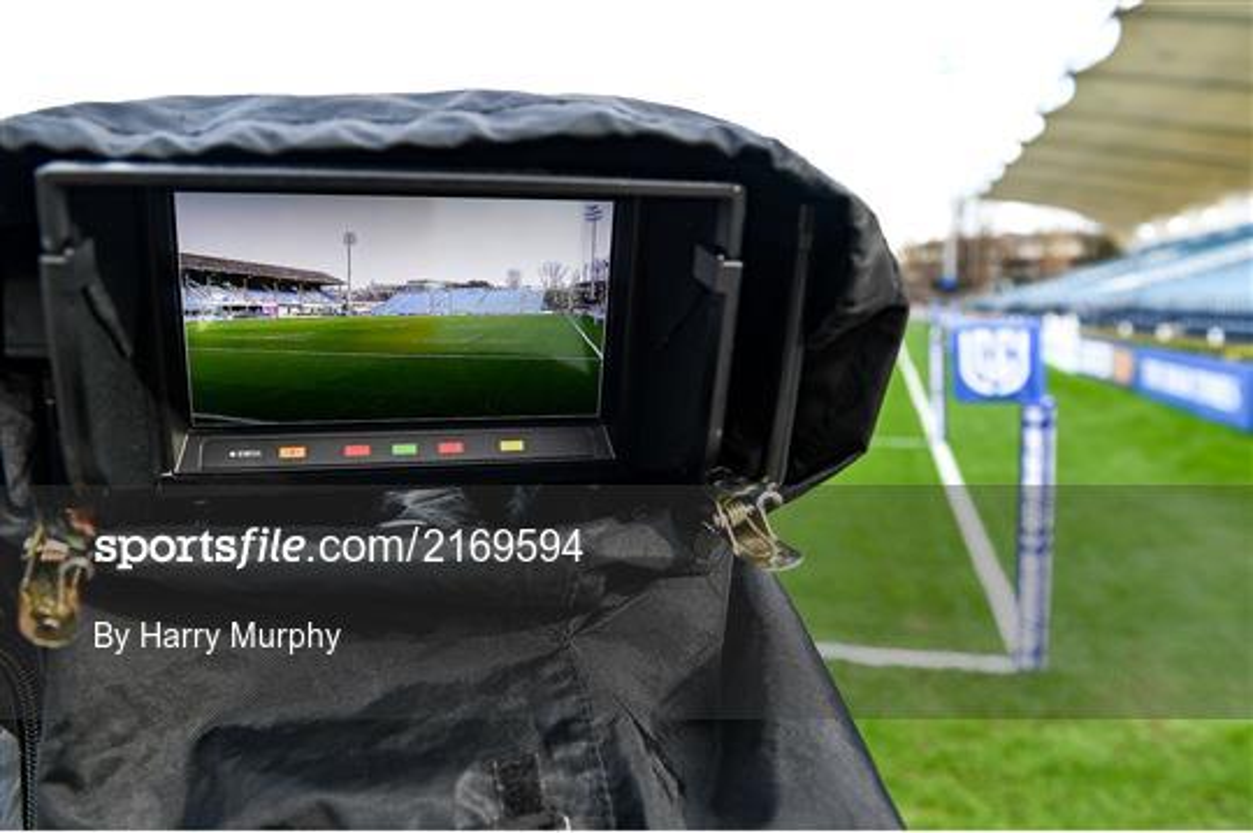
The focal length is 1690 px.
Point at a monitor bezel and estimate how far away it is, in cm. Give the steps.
Position in the image: (372, 184)
Opposite edges: (45, 247), (734, 254)
Apparent span = sqrt((734 - 45)^2 + (254 - 247)^2) = 689 px
Physical span: about 21.8 cm
Depth = focal length * physical span / apparent span = 1690 * 21.8 / 689 = 53.5 cm
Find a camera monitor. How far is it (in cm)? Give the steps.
Position in the image: (386, 323)
Opposite edges: (45, 309), (727, 330)
Apparent span = sqrt((727 - 45)^2 + (330 - 309)^2) = 682 px
Physical span: about 24.4 cm
Depth = focal length * physical span / apparent span = 1690 * 24.4 / 682 = 60.5 cm
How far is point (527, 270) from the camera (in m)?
0.603
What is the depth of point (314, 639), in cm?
60.4
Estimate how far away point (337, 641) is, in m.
0.606
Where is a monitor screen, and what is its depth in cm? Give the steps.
Position in the image: (393, 307)
Opposite edges: (184, 307), (606, 307)
Apparent span = 606 - 184 = 422 px
Physical span: about 15.1 cm
Depth = focal length * physical span / apparent span = 1690 * 15.1 / 422 = 60.5 cm
